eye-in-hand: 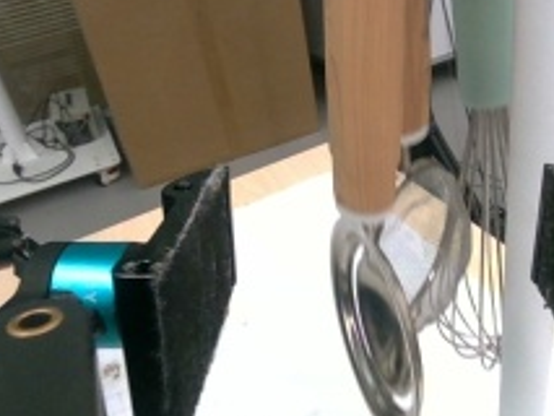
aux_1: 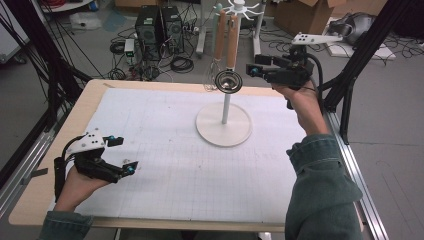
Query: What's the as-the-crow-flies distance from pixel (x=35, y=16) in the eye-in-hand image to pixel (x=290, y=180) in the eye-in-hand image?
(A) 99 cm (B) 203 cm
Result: (B) 203 cm
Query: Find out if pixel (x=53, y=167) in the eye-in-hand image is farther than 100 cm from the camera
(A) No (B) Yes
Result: (B) Yes
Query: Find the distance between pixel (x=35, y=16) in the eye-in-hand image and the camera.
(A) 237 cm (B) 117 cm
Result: (A) 237 cm
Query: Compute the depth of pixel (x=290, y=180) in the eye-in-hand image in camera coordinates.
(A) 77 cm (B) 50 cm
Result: (A) 77 cm
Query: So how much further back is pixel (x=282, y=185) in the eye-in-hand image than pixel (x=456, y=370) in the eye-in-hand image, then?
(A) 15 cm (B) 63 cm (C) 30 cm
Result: (C) 30 cm
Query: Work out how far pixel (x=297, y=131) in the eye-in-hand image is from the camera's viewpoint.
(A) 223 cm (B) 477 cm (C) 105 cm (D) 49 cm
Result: (A) 223 cm
